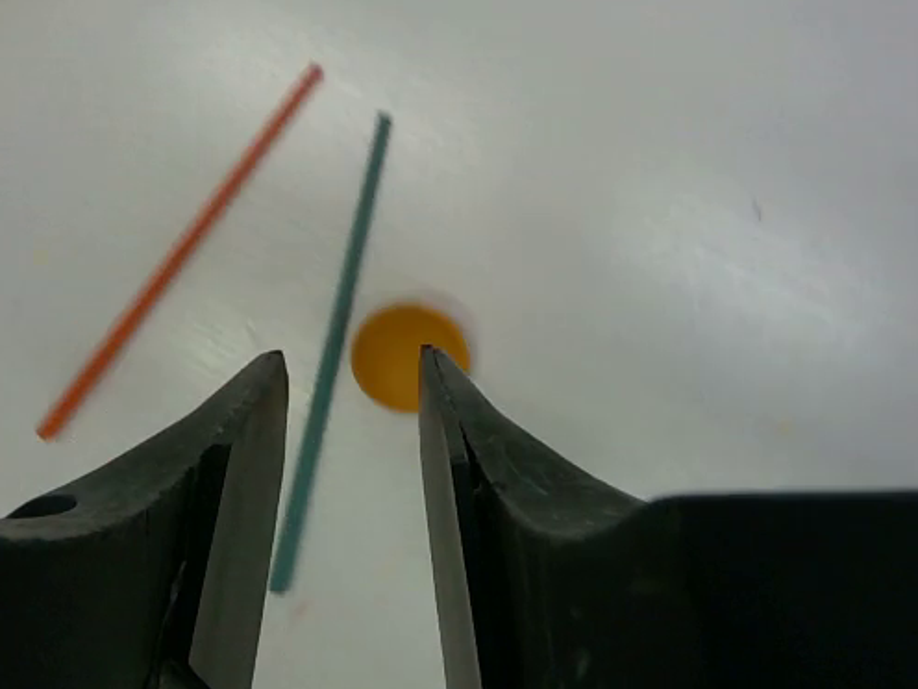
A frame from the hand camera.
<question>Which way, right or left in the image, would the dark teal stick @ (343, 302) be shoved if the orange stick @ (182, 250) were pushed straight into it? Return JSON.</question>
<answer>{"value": "right"}</answer>
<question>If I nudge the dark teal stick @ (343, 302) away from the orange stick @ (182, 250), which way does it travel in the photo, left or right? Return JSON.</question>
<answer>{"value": "right"}</answer>
